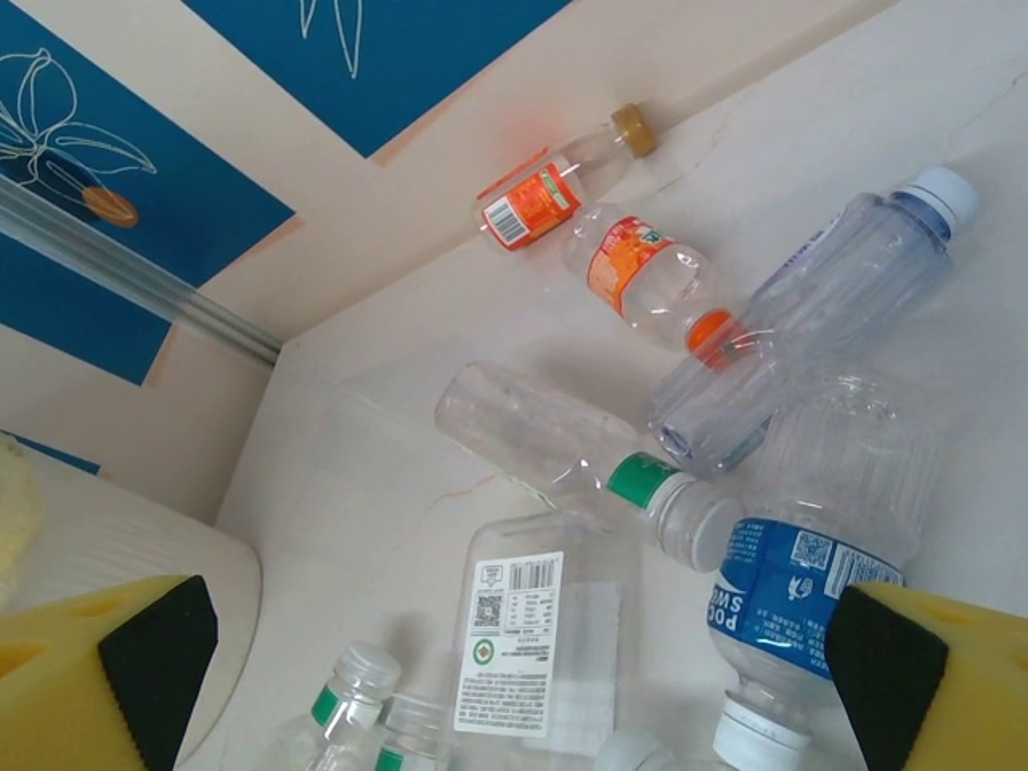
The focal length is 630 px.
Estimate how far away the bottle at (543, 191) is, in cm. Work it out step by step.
Actual span ≈ 15.6 cm
Edge pixels: (483, 233), (646, 122)
Apparent span = sqrt((646 - 483)^2 + (233 - 122)^2) = 197 px
Depth = focal length * actual span / apparent span = 630 * 15.6 / 197 = 49.9 cm
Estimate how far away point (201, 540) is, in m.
0.559
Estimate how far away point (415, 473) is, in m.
0.521
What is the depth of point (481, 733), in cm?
29.4
